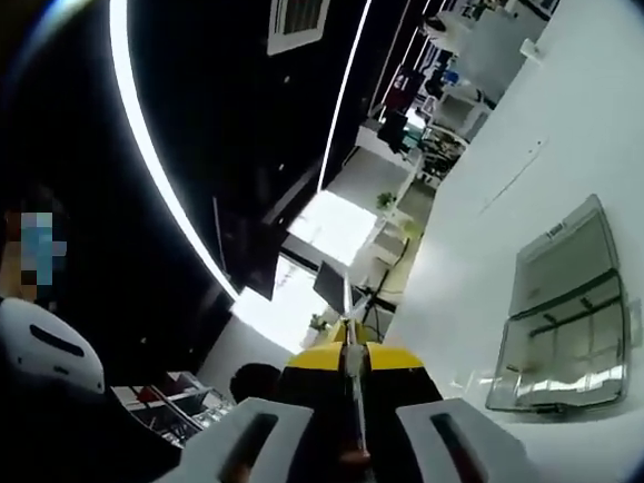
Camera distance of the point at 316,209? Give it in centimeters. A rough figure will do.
The camera is 545 centimeters from the point at 316,209.
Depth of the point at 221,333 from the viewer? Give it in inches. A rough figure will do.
It's about 160 inches away.
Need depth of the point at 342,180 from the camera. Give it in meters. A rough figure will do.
Depth: 5.64 meters.
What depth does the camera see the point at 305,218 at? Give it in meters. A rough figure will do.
About 5.37 meters.
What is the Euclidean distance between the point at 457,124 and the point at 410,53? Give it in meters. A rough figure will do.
approx 4.02 meters
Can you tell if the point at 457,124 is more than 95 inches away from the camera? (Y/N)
N
